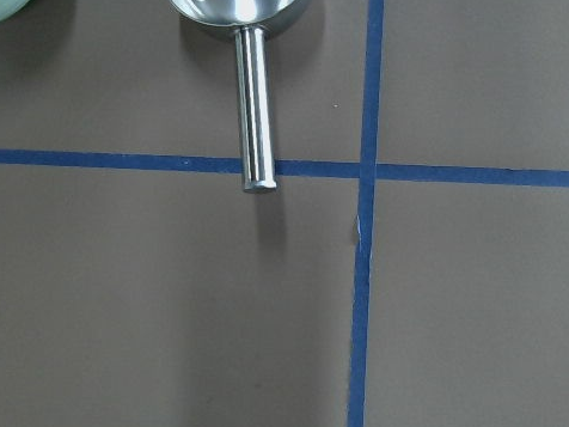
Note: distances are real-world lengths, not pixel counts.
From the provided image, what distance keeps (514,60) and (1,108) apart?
344mm

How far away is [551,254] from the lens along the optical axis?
33.2 cm

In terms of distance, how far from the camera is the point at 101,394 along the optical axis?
1.223ft

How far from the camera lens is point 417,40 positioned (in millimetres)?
347

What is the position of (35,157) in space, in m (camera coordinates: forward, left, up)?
(0.384, 0.169, 0.039)

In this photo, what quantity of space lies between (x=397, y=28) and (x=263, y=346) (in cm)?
22.2

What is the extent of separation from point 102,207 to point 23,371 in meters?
0.12

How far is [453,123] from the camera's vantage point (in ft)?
1.12

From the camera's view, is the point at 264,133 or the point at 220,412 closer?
the point at 264,133

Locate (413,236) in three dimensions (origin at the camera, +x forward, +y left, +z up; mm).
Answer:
(345, -81, -14)

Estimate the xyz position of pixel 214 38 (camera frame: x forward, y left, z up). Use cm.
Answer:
(33.9, 4.3, 10.8)

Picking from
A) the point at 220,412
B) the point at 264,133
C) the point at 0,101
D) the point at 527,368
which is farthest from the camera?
the point at 0,101

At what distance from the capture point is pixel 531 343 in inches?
13.12

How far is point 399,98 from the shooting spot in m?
0.35

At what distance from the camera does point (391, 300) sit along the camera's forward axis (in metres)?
0.35

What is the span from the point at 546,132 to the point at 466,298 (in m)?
0.12

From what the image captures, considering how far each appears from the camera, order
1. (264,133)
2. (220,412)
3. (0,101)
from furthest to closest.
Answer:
1. (0,101)
2. (220,412)
3. (264,133)

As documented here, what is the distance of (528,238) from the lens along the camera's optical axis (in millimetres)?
335

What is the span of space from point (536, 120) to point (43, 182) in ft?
1.07

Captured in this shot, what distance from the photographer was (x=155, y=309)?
14.51 inches

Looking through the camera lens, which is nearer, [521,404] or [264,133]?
[264,133]

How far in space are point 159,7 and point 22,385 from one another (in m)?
0.27

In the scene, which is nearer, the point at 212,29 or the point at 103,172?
the point at 212,29
